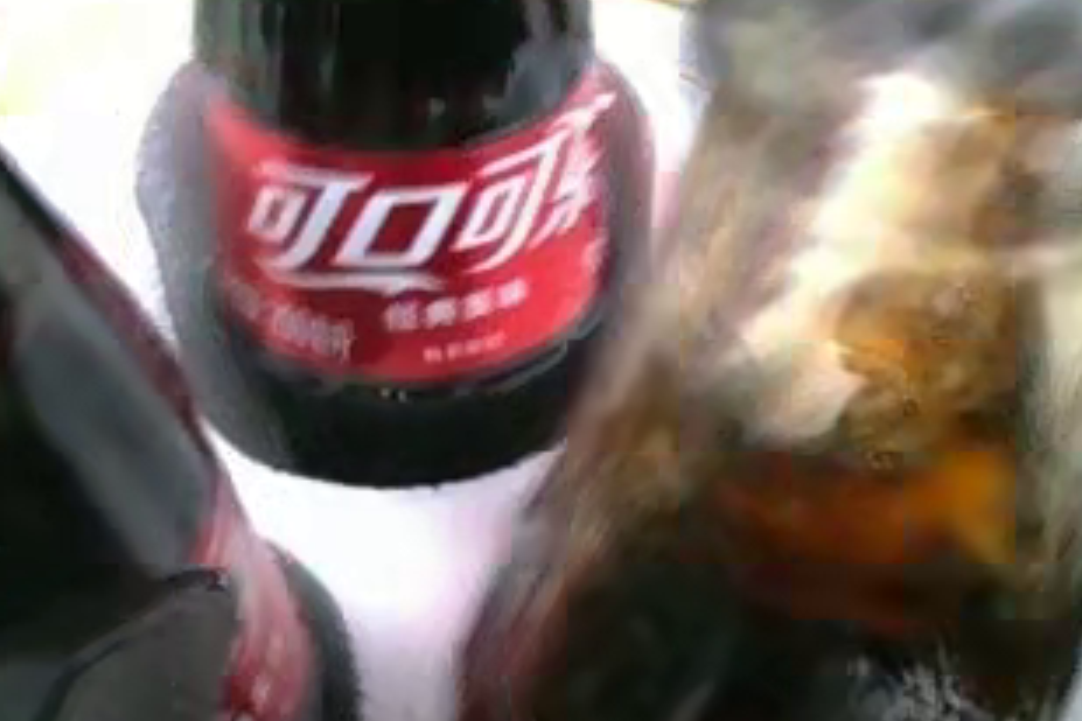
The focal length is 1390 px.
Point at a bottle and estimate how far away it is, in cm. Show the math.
Pixel: (407, 159)
Edges: (194, 77), (618, 77)
Apparent span = 618 - 194 = 424 px
Actual span ≈ 5.3 cm
Depth = focal length × actual span / apparent span = 1390 × 5.3 / 424 = 17.4 cm
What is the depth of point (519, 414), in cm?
18.3
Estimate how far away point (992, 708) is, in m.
0.09
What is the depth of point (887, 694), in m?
0.09
